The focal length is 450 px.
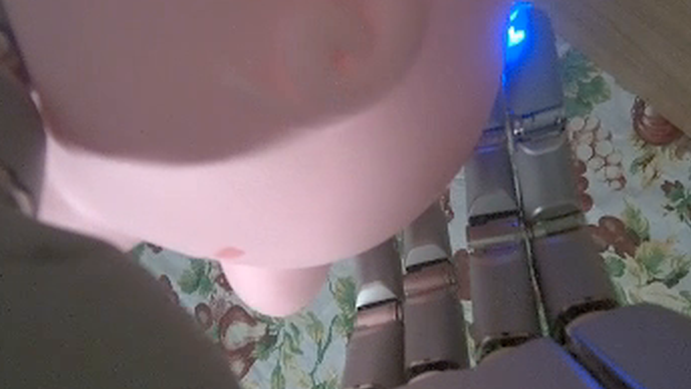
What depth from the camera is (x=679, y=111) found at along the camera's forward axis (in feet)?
1.428

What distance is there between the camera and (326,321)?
0.553 metres

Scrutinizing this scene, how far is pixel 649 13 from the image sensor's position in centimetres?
38.3

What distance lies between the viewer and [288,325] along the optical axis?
0.572 m

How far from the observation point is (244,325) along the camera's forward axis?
59.9 centimetres

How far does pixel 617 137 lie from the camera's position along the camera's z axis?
0.478m

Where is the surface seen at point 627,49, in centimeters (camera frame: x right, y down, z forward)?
(28.7, -13.6, 44.1)

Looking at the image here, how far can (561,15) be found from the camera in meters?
0.497

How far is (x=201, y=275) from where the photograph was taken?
0.647m

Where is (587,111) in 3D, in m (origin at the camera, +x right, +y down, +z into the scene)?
(0.278, -0.088, 0.496)

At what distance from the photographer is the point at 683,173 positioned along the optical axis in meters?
0.446

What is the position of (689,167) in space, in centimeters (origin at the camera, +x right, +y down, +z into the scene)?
(37.3, -2.9, 44.6)
